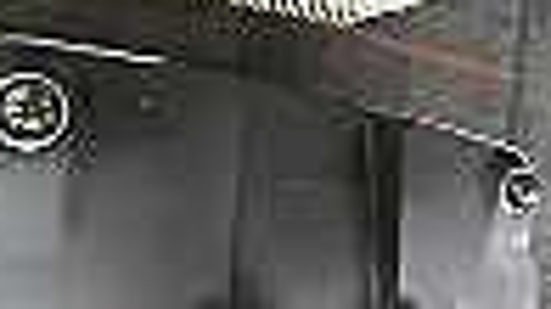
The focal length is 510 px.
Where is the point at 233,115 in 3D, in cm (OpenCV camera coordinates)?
(-3.7, -3.5, 44.2)

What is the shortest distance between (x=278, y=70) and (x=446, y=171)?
0.312m

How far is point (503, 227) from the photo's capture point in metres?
0.608

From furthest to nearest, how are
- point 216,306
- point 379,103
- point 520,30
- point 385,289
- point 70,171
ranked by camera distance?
point 520,30 > point 379,103 > point 385,289 > point 216,306 > point 70,171

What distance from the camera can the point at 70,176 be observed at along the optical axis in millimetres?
365

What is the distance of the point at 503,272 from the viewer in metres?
0.605

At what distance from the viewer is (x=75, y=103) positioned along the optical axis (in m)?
0.369

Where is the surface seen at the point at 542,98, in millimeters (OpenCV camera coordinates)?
(565, -120, 1097)

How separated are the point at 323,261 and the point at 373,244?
0.065 m

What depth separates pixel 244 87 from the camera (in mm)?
499

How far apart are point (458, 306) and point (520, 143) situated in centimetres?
61.7

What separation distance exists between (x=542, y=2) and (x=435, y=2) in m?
0.311

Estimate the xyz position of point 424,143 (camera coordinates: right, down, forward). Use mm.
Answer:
(160, -13, 555)

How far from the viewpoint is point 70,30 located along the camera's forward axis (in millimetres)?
615

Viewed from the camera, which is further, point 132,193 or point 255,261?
point 255,261

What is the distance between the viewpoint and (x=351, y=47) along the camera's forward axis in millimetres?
841

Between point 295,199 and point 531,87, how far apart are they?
0.788 metres

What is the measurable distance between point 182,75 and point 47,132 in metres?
0.119

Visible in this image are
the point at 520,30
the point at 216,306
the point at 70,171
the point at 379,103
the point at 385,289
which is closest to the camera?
the point at 70,171

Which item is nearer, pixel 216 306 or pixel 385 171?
pixel 216 306

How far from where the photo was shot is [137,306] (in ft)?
1.271

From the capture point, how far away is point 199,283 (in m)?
0.415

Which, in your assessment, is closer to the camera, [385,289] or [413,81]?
[385,289]
